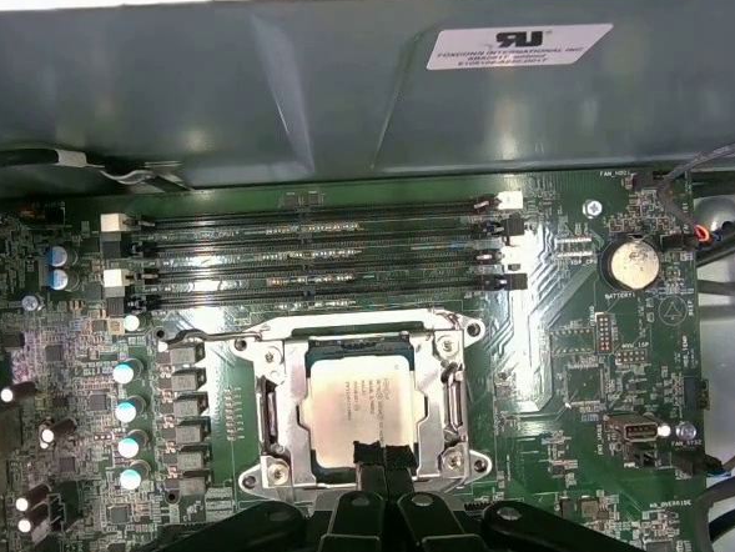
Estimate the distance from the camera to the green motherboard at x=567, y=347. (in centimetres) approximately 20.8 centimeters
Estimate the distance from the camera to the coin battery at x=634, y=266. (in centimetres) approximately 20.3 centimeters
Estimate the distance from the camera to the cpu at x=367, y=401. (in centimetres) approximately 19.5 centimeters
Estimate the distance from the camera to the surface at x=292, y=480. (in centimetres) approximately 19.6 centimeters
